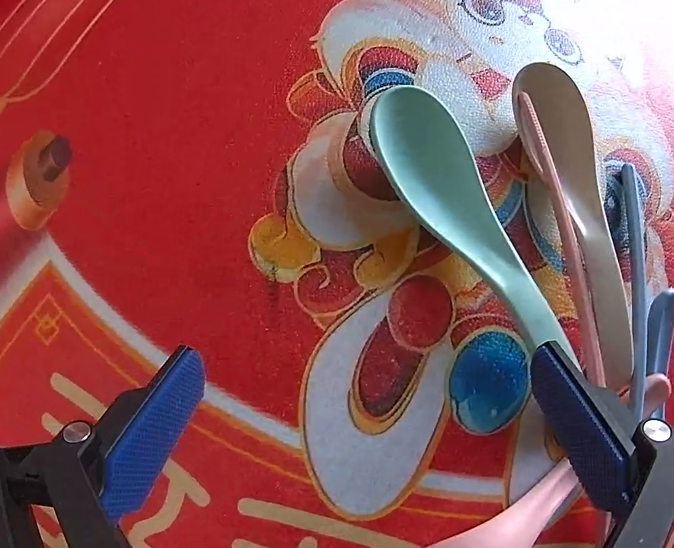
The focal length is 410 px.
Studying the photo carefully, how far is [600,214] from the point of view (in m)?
0.138

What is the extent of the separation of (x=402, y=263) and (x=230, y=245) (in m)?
0.062

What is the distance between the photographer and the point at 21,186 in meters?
0.139

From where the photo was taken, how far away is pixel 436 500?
0.423ft

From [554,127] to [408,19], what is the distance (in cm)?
9.2

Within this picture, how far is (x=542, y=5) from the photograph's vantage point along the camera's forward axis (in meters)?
0.189

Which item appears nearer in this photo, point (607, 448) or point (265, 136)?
point (607, 448)

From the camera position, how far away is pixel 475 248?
133mm

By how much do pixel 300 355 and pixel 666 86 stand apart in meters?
0.287

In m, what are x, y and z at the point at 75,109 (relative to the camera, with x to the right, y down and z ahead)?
(-0.123, -0.072, 0.148)

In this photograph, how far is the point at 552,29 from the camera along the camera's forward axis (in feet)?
0.604

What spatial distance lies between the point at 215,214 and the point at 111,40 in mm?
118

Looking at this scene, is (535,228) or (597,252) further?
(535,228)

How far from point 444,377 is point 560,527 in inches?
3.58

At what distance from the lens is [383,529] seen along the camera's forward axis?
0.412 ft

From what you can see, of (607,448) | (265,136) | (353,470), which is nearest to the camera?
(607,448)

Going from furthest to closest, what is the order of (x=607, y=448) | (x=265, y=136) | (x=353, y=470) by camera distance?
(x=265, y=136) → (x=353, y=470) → (x=607, y=448)

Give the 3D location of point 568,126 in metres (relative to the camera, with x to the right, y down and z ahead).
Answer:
(0.100, -0.062, 0.146)

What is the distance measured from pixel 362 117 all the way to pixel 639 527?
162 mm

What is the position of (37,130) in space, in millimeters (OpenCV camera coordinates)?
(-144, -62, 145)

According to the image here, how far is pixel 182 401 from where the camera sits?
10.4cm

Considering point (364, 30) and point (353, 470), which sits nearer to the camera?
point (353, 470)

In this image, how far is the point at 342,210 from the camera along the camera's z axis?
5.86 inches
